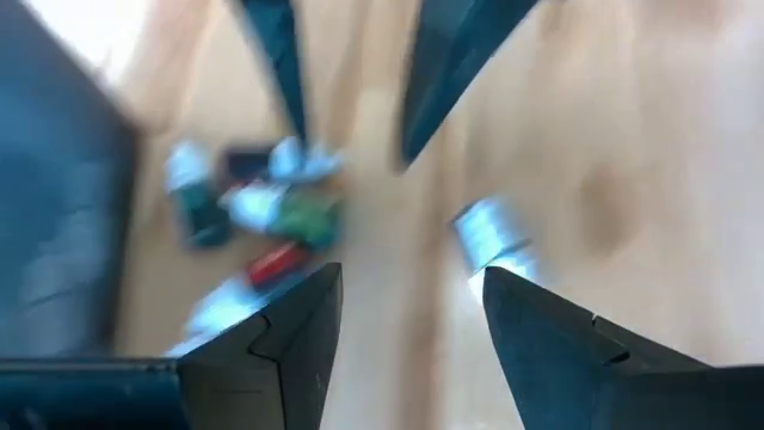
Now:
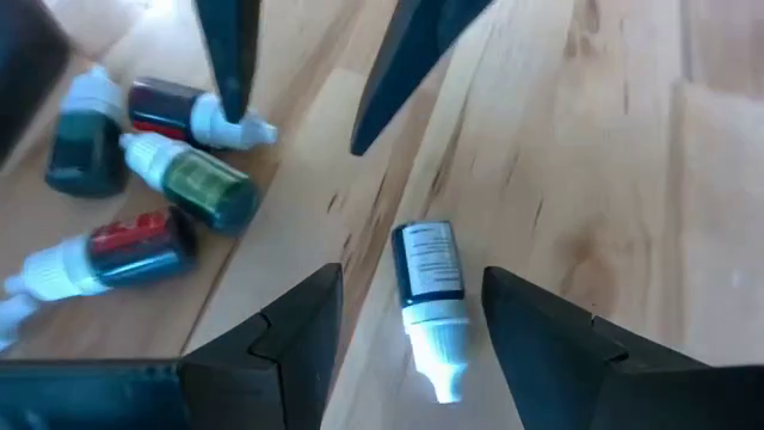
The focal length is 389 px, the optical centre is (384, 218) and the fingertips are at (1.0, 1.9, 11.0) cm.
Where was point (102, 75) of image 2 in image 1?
[186, 154]
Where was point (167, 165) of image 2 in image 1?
[272, 207]
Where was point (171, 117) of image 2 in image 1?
[259, 170]
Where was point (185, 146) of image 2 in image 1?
[280, 188]
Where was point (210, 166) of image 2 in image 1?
[309, 200]
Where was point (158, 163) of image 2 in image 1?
[266, 208]
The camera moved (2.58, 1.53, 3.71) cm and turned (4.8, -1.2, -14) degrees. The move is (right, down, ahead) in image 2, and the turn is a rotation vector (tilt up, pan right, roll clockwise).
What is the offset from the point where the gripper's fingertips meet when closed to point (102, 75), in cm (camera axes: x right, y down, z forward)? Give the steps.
Same point in image 1: (186, 154)
Lens distortion: small
Corrected for the turn = (186, 154) rotated by (-4.8, 1.2, 14) degrees = (216, 144)
Disparity in x = 216 - 102 = 114 px
Pixels from centre = 216 - 384 = -168 px
Depth = (focal length * move right - pixels from centre * move ahead) / disparity = (389 * 2.58 - (-168) * 3.71) / 114 = (1003.62 - (-623.28)) / 114 = 1626.9 / 114 = 14.3 cm
Right of the camera: about -10.6 cm
Down from the camera: about -5.3 cm
From the fingertips = (right, down, depth) - fingertips = (-10.6, -5.3, 14.3) - (1.0, 1.9, 11.0) = (-11.6, -7.2, 3.3) cm
If I closed now, would that point be between the fingertips? no
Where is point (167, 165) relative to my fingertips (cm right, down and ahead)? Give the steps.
Same point in image 1: (272, 207)
Lens distortion: small
Corrected for the turn = (272, 207) rotated by (-4.8, 1.2, 14) degrees = (283, 214)
Disparity in x = 283 - 167 = 116 px
Pixels from centre = 283 - 384 = -101 px
Depth = (focal length * move right - pixels from centre * move ahead) / disparity = (389 * 2.58 - (-101) * 3.71) / 116 = (1003.62 - (-374.71)) / 116 = 1378.33 / 116 = 11.9 cm
Right of the camera = (x - centre x) * depth / focal length = (167 - 384) * 11.9 / 389 = -6.6 cm
Down from the camera = (y - centre y) * depth / focal length = (165 - 218) * 11.9 / 389 = -1.6 cm
From the fingertips = (right, down, depth) - fingertips = (-6.6, -1.6, 11.9) - (1.0, 1.9, 11.0) = (-7.6, -3.5, 0.9) cm
If I closed now, would that point be between the fingertips? no
